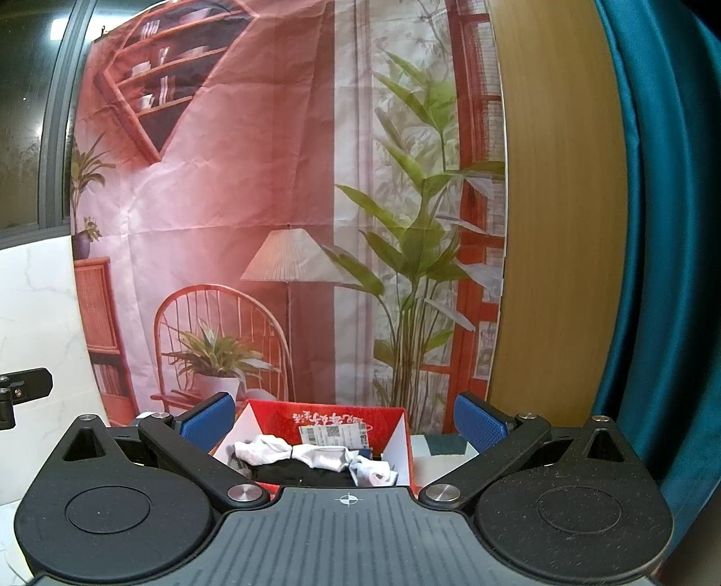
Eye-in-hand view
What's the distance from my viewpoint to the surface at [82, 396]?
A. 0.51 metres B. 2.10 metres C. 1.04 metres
C
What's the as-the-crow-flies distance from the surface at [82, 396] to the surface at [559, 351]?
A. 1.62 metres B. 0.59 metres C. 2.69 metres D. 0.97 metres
A
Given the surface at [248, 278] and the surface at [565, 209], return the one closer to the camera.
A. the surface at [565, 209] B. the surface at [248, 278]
A
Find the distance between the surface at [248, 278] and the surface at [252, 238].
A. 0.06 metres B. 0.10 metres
B
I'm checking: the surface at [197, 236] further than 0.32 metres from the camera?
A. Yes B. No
A
